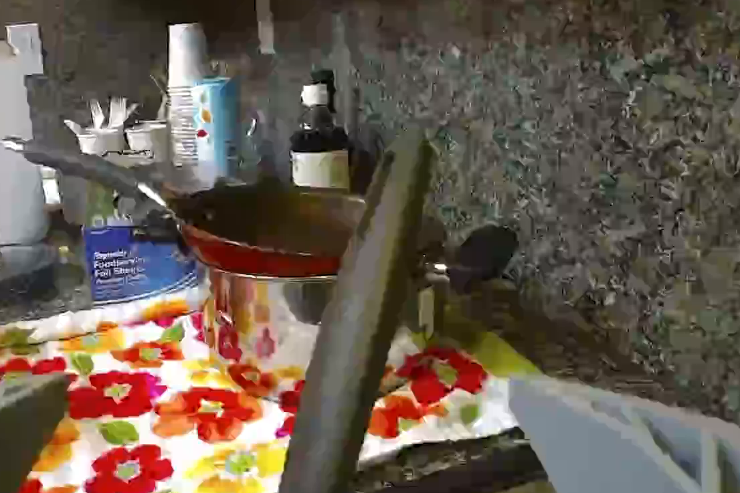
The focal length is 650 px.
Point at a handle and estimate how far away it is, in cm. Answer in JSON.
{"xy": [374, 280], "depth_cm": 16.6}
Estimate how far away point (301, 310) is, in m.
0.439
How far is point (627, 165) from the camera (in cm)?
45.7
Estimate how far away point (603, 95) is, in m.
0.468
